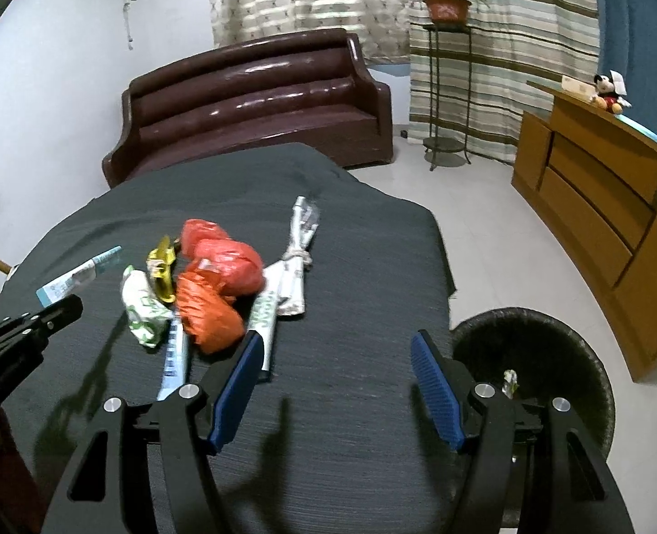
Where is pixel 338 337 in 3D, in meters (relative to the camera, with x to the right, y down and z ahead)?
(0.005, 0.041, 0.161)

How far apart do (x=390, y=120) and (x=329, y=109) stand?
42.7cm

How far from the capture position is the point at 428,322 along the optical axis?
0.160 metres

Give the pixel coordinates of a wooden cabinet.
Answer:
[611,209]

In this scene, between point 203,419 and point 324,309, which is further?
point 324,309

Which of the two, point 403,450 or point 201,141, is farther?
point 201,141

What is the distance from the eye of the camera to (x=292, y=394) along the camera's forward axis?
0.138 m

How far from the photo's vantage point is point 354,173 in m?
1.599

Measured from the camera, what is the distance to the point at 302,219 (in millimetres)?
226

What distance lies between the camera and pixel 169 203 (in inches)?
14.17

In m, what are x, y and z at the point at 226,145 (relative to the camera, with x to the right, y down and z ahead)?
(-0.575, -0.672, 1.392)

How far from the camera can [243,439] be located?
0.120 metres

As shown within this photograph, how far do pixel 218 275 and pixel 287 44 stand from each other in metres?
2.054

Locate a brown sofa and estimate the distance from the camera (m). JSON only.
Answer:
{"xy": [256, 104], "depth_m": 1.617}

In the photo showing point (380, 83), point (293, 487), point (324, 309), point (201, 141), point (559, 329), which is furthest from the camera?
point (201, 141)

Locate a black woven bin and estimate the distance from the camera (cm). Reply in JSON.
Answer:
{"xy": [528, 313], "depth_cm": 25.5}

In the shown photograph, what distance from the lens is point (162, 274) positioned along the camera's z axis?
0.200 m

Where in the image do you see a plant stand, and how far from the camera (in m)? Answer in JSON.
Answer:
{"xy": [444, 145], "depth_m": 1.530}

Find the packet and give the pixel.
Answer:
(79, 276)

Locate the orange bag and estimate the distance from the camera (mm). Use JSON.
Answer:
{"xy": [211, 313], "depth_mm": 144}

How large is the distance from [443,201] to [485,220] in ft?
0.789

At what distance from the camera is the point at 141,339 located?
0.525ft

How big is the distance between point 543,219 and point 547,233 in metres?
0.093
